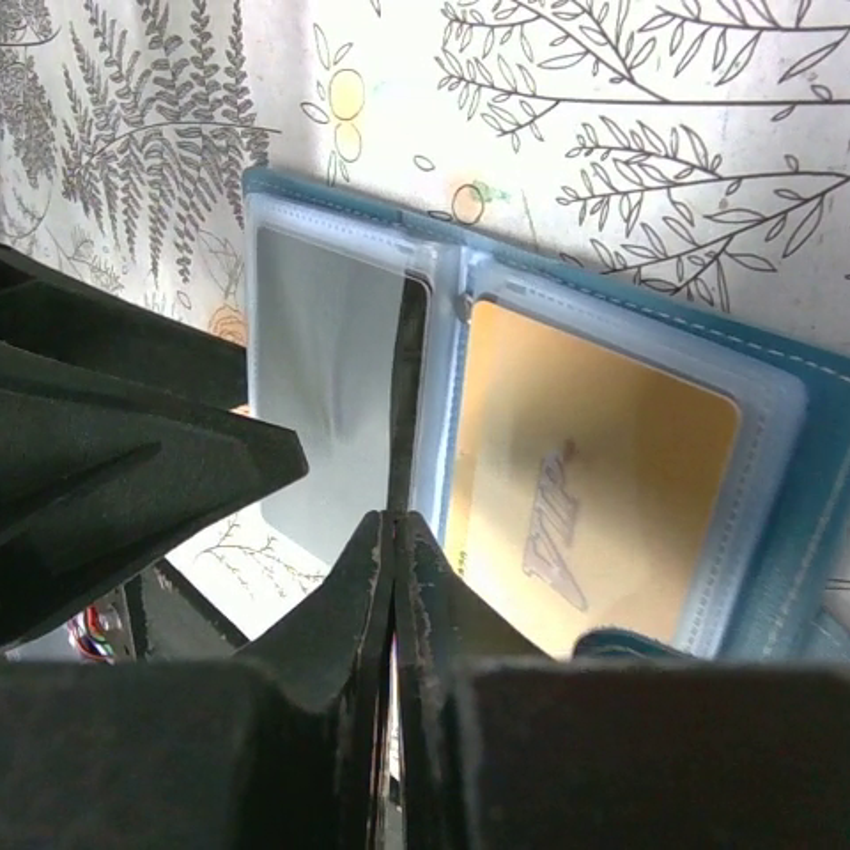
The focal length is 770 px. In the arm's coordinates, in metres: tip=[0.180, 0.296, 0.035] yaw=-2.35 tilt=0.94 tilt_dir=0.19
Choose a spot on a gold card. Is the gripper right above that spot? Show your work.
Gold card: pixel (594, 438)
Going straight down, the gripper lands at: (473, 493)
Gap right in the image ~ 0.028 m
Gap up in the image ~ 0.021 m
Image right, in the arm's axes = (cos(yaw), sin(yaw)) = (cos(-2.35), sin(-2.35)) = (-0.703, -0.711)
Image up, in the arm's axes = (-sin(yaw), cos(yaw)) = (0.711, -0.703)
Move = gap right * image right + gap up * image up = 0.028 * (-0.703, -0.711) + 0.021 * (0.711, -0.703) = (-0.005, -0.035) m
Target = tip + move = (0.180, 0.296) + (-0.005, -0.035) = (0.175, 0.261) m
Distance to move = sqrt((-0.005)**2 + (-0.035)**2) = 0.035 m
Lined up (within 0.02 m)? 0.035 >= 0.02, so no
